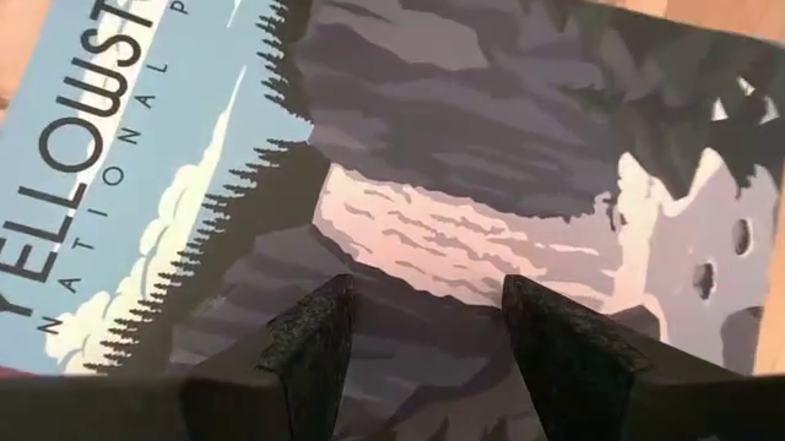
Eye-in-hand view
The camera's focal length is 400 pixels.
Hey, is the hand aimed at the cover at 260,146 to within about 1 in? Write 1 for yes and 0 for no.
0
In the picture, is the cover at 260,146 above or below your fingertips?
above
